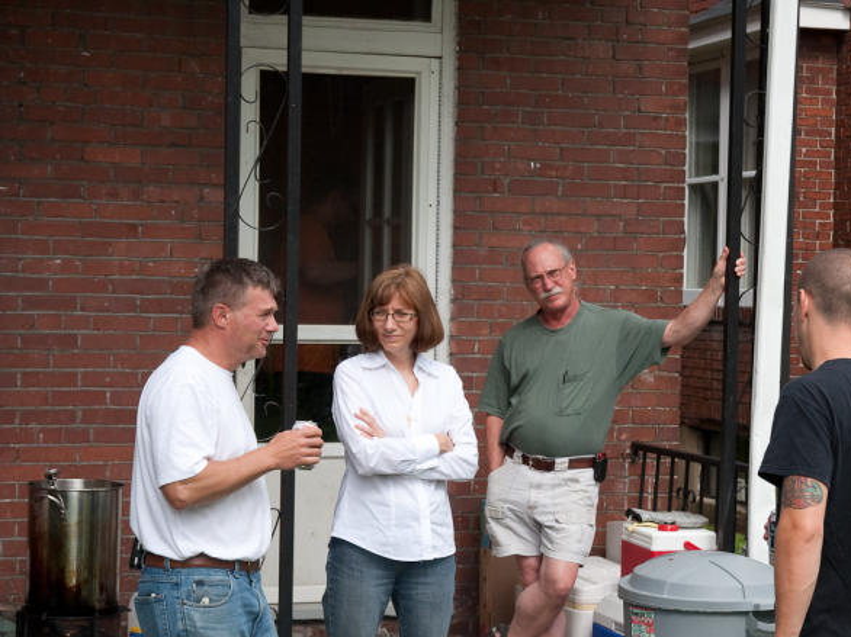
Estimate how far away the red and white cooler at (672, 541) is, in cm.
1007.4
